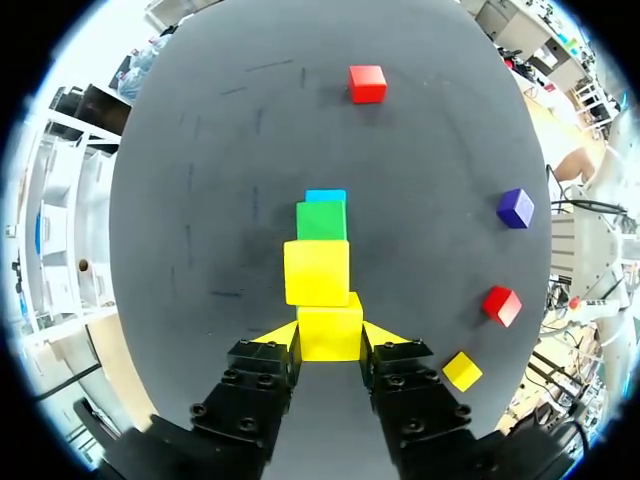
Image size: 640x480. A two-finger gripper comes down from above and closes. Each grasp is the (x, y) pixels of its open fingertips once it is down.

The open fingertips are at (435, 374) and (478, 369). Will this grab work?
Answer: Yes

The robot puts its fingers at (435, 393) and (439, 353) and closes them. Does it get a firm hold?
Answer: No

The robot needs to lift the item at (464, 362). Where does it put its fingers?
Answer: [[442, 384], [476, 352]]

